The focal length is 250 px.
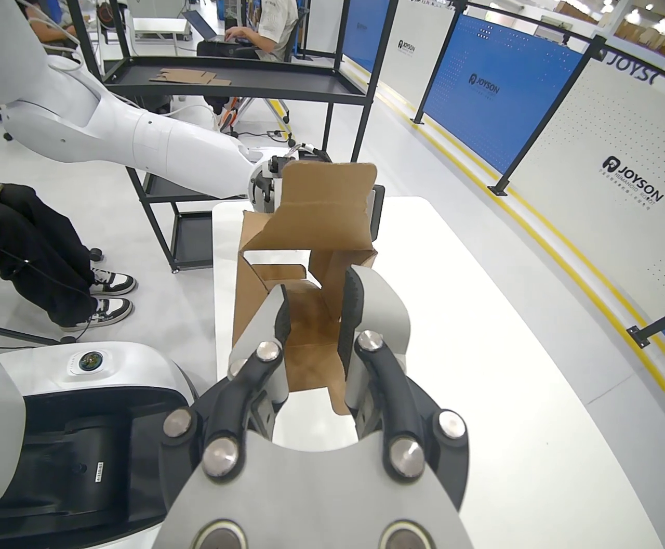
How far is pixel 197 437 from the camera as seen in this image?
0.224ft

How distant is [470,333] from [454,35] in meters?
2.94

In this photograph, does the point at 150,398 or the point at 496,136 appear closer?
the point at 150,398

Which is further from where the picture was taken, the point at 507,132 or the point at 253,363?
the point at 507,132

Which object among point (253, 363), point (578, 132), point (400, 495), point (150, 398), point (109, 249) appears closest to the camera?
point (400, 495)

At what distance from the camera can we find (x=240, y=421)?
65mm

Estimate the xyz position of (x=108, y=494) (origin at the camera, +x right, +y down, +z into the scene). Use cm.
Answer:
(-44.9, 47.6, 50.5)

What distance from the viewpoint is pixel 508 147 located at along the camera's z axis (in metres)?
1.91

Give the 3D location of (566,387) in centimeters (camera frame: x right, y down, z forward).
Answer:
(46.0, 21.2, 42.6)

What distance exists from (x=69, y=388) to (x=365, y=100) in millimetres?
1110

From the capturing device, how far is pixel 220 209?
1.887ft

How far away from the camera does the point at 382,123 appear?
8.589 ft

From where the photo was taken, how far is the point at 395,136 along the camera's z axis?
8.084ft

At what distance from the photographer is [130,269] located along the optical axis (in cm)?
104.2

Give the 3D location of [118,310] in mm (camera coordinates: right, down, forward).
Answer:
(-707, 134, 881)

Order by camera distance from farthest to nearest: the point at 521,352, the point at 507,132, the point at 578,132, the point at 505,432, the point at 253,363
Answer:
the point at 507,132 > the point at 578,132 > the point at 521,352 > the point at 505,432 > the point at 253,363

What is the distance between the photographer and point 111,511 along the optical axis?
49.6 cm

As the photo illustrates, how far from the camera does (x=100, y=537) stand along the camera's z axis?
0.44 meters

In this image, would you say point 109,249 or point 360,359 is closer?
point 360,359

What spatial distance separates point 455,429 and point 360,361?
0.03 meters

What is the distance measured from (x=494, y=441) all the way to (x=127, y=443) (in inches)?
29.82

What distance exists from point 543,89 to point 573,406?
222.8 centimetres

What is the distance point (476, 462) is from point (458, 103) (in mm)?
2848
